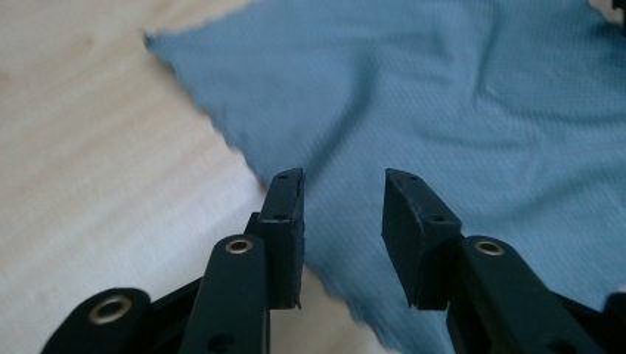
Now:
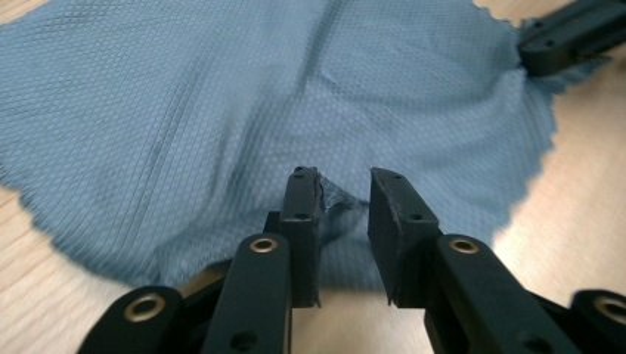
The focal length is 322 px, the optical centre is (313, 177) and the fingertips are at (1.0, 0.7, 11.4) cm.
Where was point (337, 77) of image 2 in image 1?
[500, 93]
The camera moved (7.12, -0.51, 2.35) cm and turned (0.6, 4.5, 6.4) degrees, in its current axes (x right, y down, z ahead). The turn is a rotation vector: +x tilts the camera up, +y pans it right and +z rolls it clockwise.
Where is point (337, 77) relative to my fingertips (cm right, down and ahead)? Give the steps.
Match in image 1: (500, 93)
Lens distortion: small
With the camera's turn undone = (500, 93) rotated by (-0.6, -4.5, -6.4) degrees = (457, 82)
Parallax in x = 457 - 337 = 120 px
Pixels from centre = 457 - 313 = 144 px
Depth = (focal length × move right - pixels from centre × move ahead) / parallax = (322 × 7.12 - 144 × 2.35) / 120 = (2292.64 - 338.4) / 120 = 1954.24 / 120 = 16.3 cm
Right of the camera = (x - centre x) × depth / focal length = (337 - 313) × 16.3 / 322 = 1.2 cm
Down from the camera = (y - centre y) × depth / focal length = (77 - 177) × 16.3 / 322 = -5.1 cm
From the fingertips = (right, down, depth) - fingertips = (1.2, -5.1, 16.3) - (1.0, 0.7, 11.4) = (0.2, -5.8, 4.9) cm
Between the fingers? no
